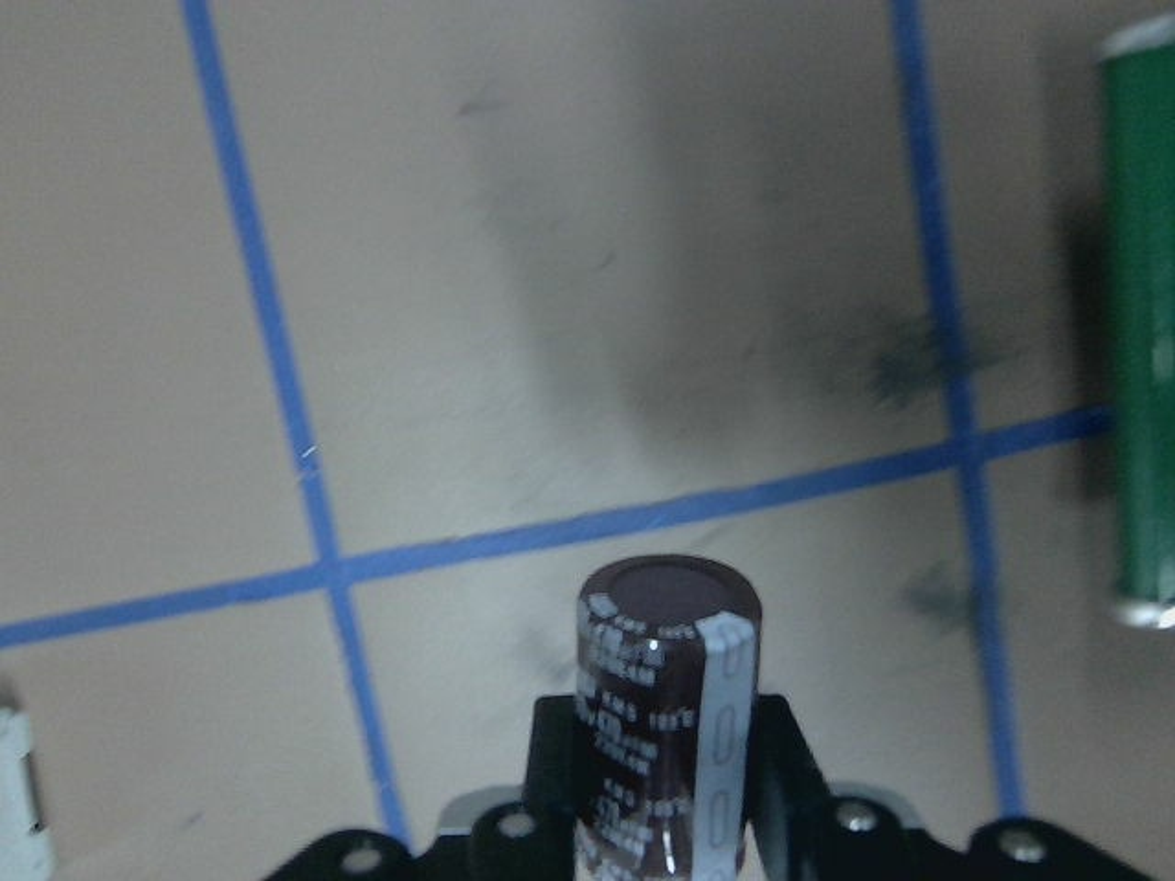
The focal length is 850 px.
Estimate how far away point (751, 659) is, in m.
0.136
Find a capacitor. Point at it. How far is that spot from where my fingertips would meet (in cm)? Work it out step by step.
Where the fingertips would meet: pixel (658, 748), depth ≈ 16.0 cm
Capacitor: pixel (667, 623), depth ≈ 13.2 cm
Forward = object depth - fingertip depth = 13.2 - 16.0 = -2.8 cm
Right of the fingertips ≈ -0.1 cm
Down from the fingertips ≈ -3.0 cm
Total distance = √(forward² + right² + down²) = √((-2.8)² + (-0.1)² + (-3.0)²) = 4.1 cm
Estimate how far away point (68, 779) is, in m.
0.356
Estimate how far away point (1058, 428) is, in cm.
30.5
